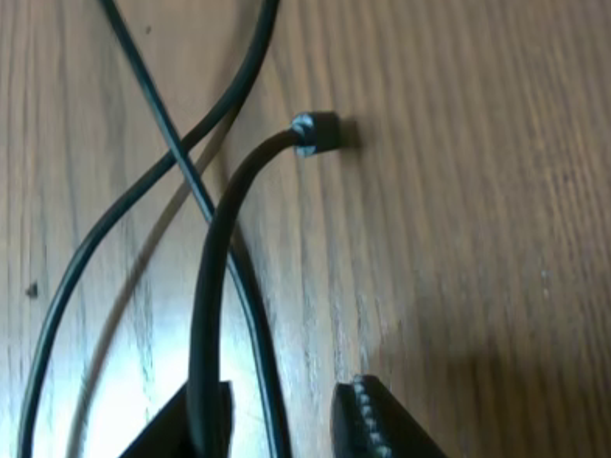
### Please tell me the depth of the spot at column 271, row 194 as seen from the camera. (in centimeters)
16.6cm

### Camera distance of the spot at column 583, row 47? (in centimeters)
15.8cm

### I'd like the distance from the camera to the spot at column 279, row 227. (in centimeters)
16.3cm

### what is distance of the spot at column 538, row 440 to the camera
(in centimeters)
13.7cm

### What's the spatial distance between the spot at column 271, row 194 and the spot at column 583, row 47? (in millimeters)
107mm

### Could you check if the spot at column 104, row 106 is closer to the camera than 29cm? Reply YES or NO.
YES

